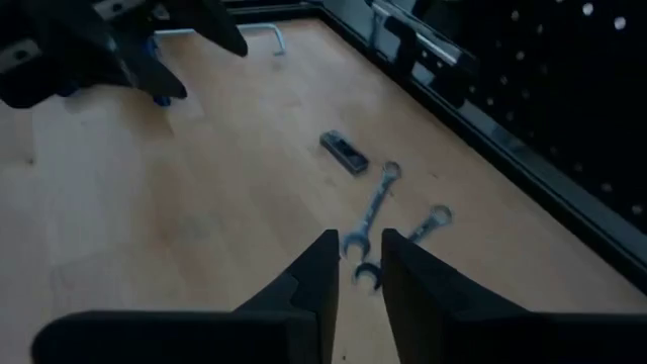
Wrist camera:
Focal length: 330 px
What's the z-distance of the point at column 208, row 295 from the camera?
Somewhere near 264 mm.

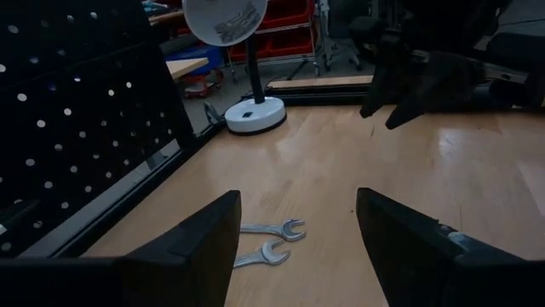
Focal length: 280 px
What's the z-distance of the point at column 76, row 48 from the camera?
Somewhere near 345 mm.

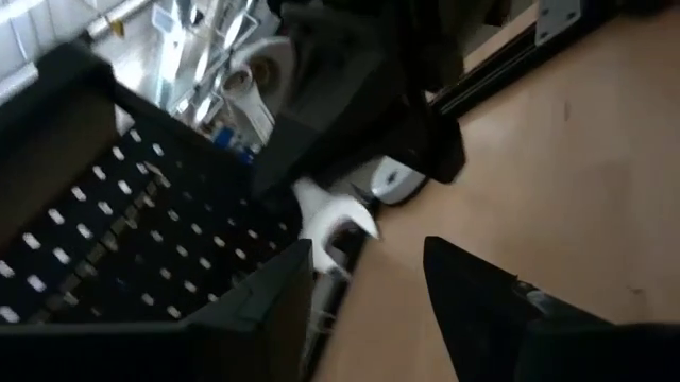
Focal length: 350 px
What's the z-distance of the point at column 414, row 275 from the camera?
Somewhere near 378 mm.

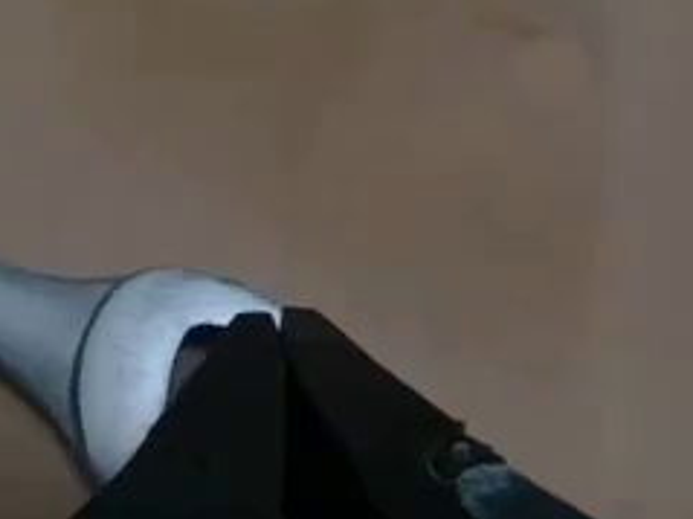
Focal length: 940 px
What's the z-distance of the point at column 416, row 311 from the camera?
Somewhere near 112 mm.

